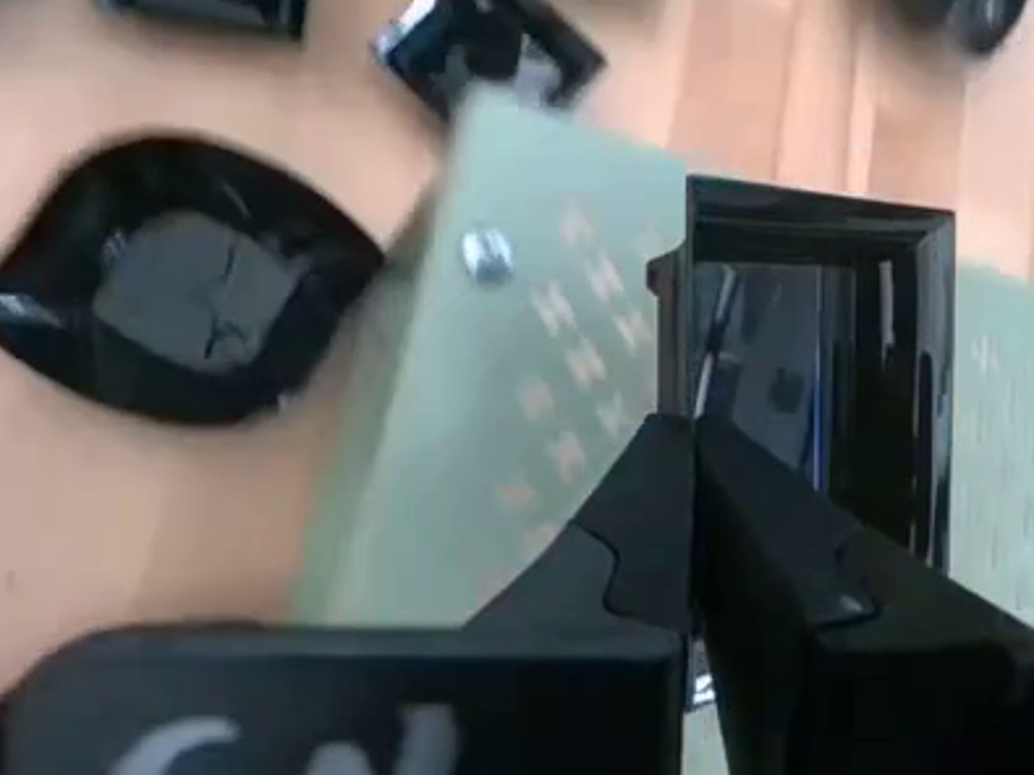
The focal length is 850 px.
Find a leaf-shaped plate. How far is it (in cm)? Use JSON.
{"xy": [171, 315], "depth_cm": 25.0}
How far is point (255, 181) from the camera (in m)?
0.26
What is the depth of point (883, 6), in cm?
38.5
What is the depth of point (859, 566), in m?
0.07
